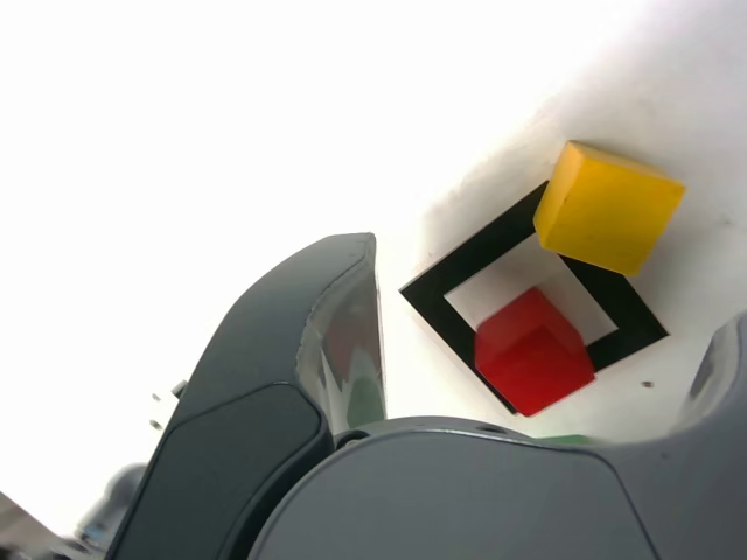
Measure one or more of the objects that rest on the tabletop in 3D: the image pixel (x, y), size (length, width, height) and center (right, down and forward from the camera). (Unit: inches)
- yellow cube: [598, 208]; [1.7, 1.6, 1.6]; [3.8, -1.3, 7.8] in
- red cube: [528, 351]; [1.6, 1.6, 1.7]; [3.2, 1.3, 9.1] in

